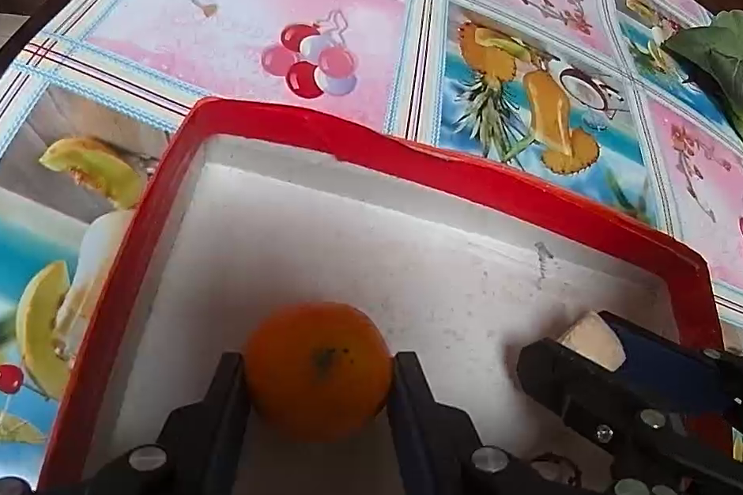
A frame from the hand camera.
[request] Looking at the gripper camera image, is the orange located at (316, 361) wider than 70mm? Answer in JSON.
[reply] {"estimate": false}
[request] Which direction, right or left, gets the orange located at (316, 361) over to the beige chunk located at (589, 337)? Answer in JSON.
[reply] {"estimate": "right"}
